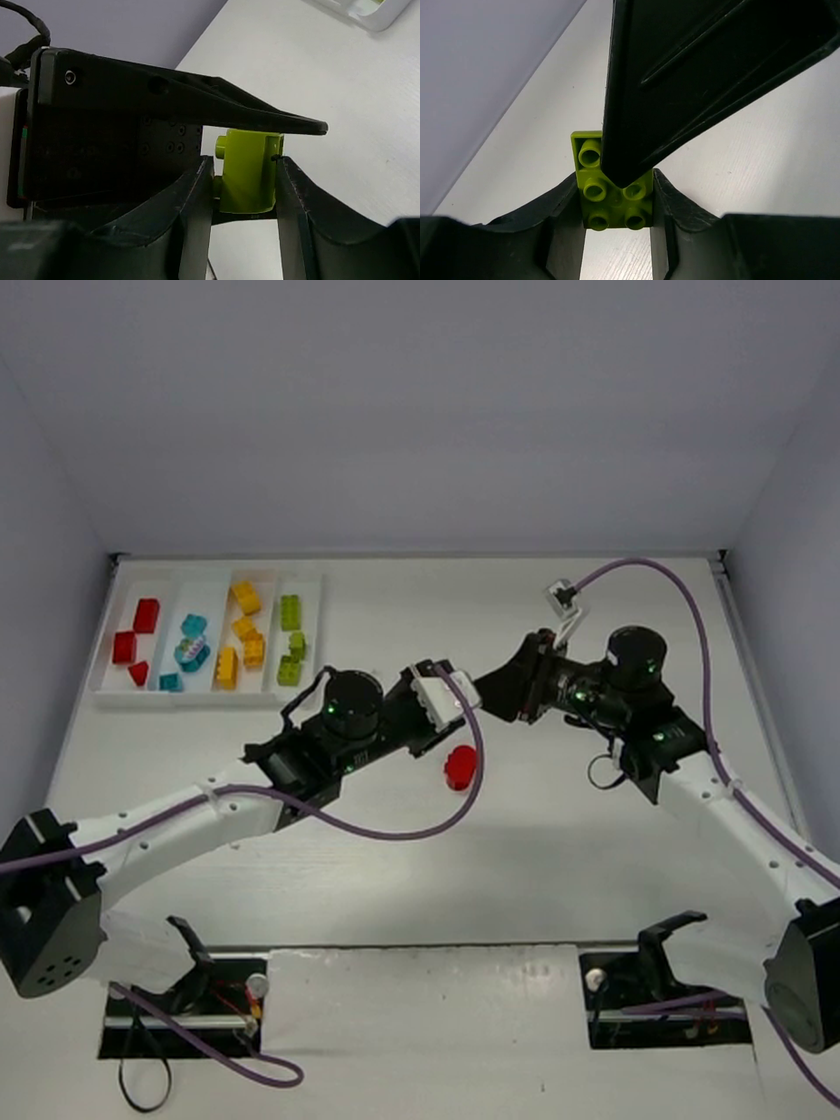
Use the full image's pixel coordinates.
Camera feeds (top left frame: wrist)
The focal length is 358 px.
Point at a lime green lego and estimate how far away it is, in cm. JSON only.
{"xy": [250, 168], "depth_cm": 13.6}
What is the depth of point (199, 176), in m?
0.118
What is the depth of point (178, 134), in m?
0.197
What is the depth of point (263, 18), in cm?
63.3
